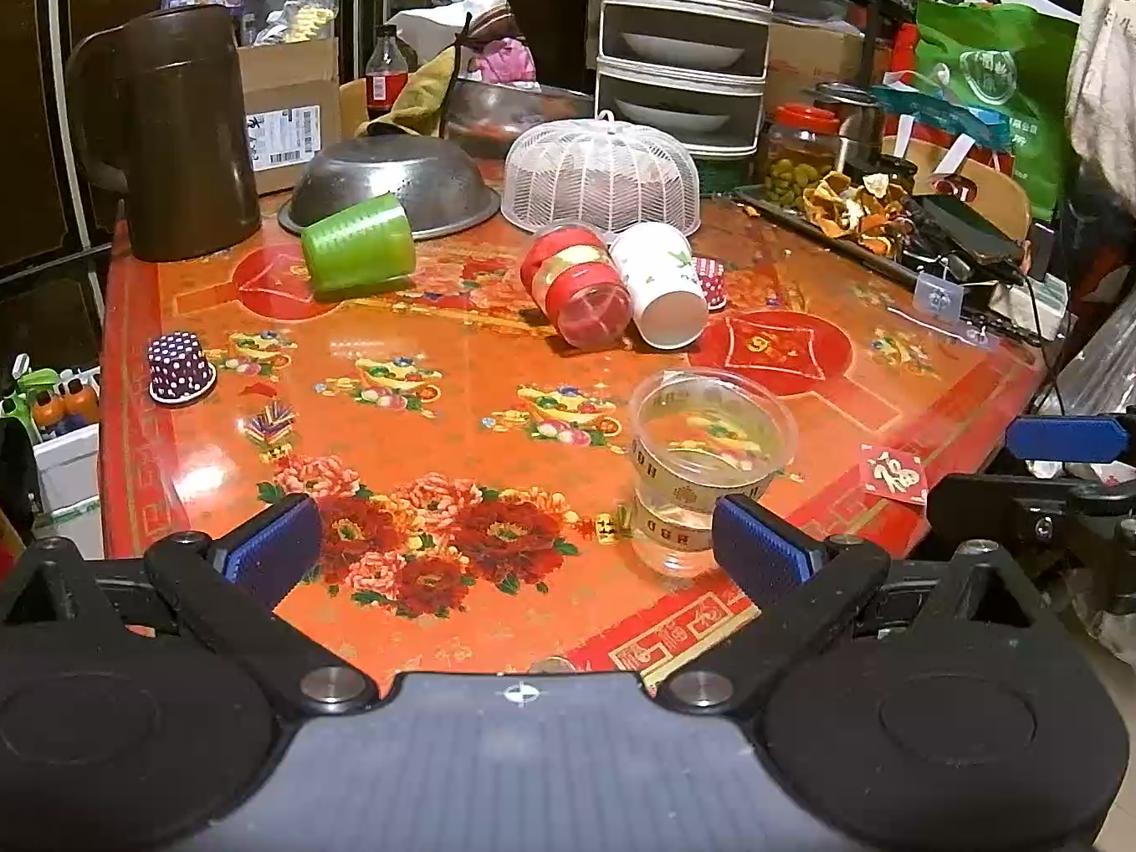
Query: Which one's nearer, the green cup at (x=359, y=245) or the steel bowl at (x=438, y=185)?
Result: green cup
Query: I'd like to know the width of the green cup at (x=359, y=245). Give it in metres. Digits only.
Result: 0.086
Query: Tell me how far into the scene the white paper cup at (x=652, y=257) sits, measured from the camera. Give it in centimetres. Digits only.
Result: 43.3
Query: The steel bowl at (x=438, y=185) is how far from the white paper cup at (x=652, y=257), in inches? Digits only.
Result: 11.1
